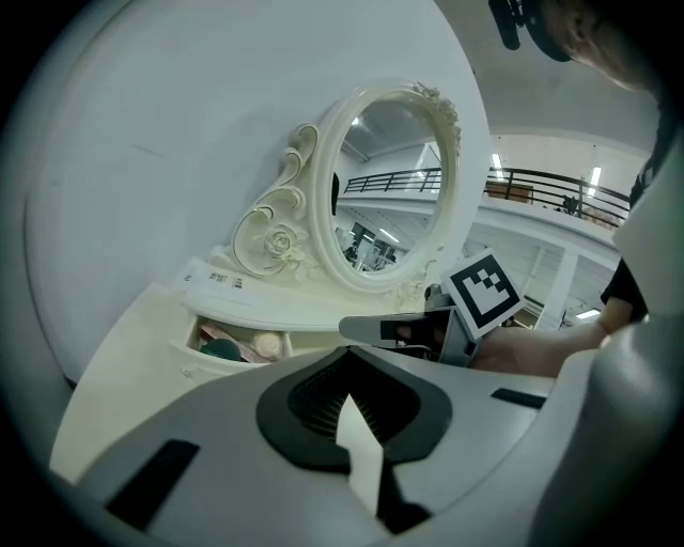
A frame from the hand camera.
Is the surface at (222, 349) at less than 7 centimeters from the camera? Reply YES or NO.
NO

From this vantage point, how far off is the surface at (330, 169)? Answer in centimetres.
29.2 centimeters

camera to the surface at (481, 215) distance pls
Answer in centimetres.
222.0 centimeters

Could you estimate how far the surface at (281, 344) is from the camera? Answer in centimetres.
23.1 centimeters

Based on this photo, what's the distance between the surface at (335, 400) and the surface at (314, 204)? Answer in centimetres.
31.1 centimeters

Compute the norm of the vector from the surface at (279, 185) to the surface at (222, 349). Answer in centimetres.
28.4 centimeters

